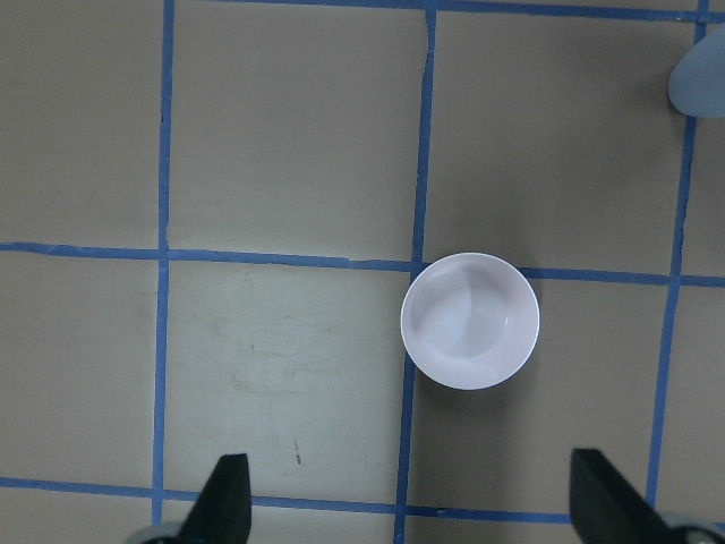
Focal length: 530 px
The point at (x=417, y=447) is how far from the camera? 51.2 centimetres
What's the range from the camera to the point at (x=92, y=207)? 50.0 centimetres
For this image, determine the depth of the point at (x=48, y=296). 50.8 centimetres
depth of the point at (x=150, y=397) 51.4 centimetres
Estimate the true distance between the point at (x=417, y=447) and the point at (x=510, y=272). 19.3 centimetres
